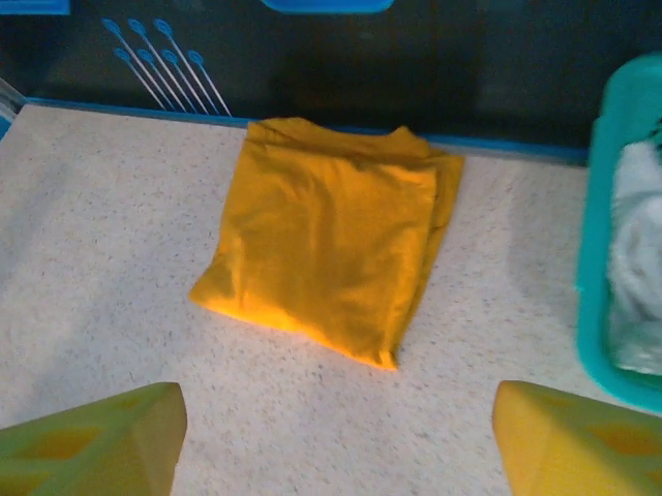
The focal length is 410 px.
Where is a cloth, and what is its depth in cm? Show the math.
Location: (334, 221)
Edges: (229, 191), (432, 262)
Span in the image = √((432 − 229)² + (262 − 191)²) = 215 px
Real span ≈ 22.9 cm
Distance = focal length × real span / span in the image = 410 × 22.9 / 215 = 43.7 cm
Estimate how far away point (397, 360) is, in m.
0.37
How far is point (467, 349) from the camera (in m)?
0.36
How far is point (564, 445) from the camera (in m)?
0.07
